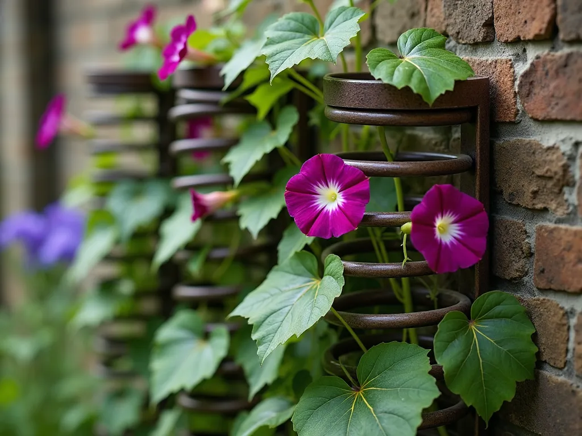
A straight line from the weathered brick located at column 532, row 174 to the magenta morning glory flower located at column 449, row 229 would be 78 mm long.
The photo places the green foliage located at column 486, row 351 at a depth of 770 mm.
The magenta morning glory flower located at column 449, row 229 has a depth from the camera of 755 mm.
